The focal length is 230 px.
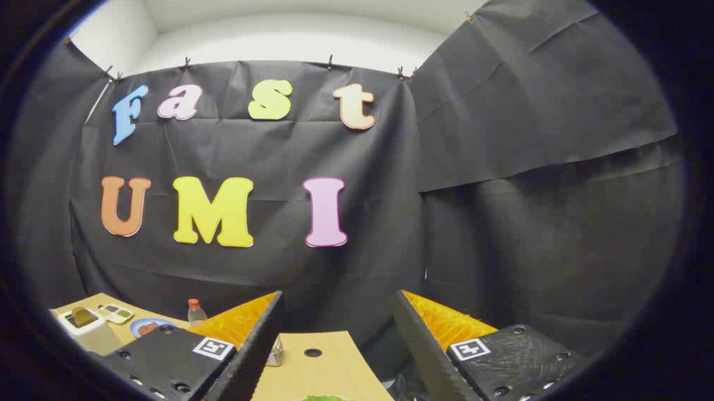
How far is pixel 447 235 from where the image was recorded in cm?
84.2

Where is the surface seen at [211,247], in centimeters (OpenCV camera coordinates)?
(-58.9, 23.0, 77.6)

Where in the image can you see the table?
(317, 372)

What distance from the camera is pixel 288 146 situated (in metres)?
0.92

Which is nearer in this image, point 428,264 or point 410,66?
point 428,264

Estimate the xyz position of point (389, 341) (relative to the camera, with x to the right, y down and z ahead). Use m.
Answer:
(0.165, 0.766, 0.864)

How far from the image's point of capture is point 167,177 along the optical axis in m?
0.74

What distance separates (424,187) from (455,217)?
237 millimetres

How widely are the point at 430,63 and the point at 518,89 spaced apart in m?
0.56

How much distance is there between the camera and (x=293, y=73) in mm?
938

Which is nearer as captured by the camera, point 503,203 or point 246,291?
point 503,203

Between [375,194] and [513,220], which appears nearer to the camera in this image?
[513,220]

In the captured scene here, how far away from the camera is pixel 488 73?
0.56 m

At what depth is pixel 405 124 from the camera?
3.362 feet

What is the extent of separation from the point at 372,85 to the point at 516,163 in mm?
843

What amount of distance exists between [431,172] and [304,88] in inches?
29.42

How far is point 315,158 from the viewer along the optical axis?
3.069 ft

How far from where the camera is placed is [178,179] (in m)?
0.75
